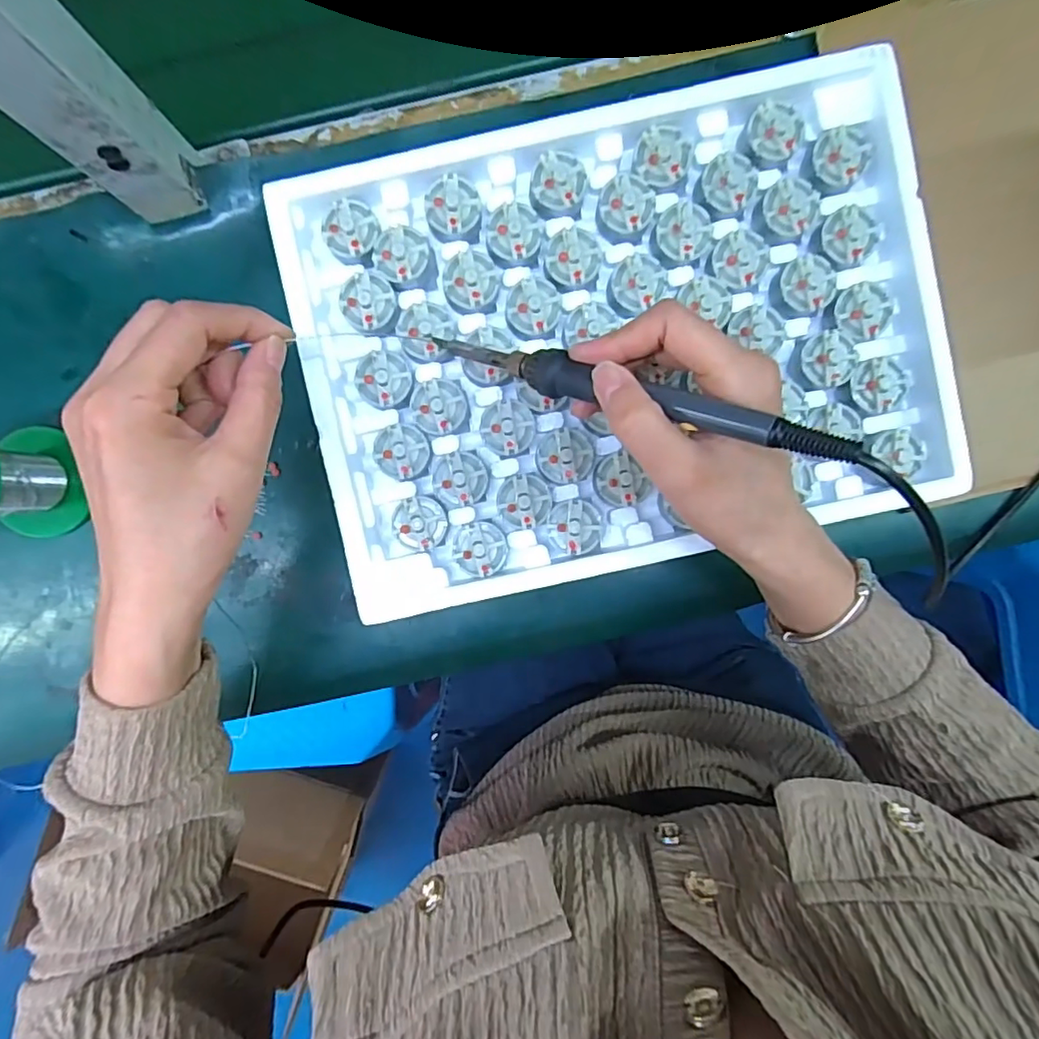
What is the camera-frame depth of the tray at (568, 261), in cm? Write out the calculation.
Edges: (307, 400), (932, 260)
Actual span parallel to the image plane ≈ 37.1 cm
Span in the image = sqrt((932 - 307)^2 + (400 - 260)^2) = 640 px
Focal length ≈ 570 px
Depth = focal length * actual span / span in the image = 570 * 37.1 / 640 = 33.0 cm
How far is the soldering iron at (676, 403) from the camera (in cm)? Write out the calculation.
Edges: (438, 348), (858, 443)
Actual span parallel to the image plane ≈ 19.6 cm
Span in the image = sqrt((858 - 438)^2 + (443 - 348)^2) = 431 px
Depth = focal length * actual span / span in the image = 570 * 19.6 / 431 = 25.9 cm
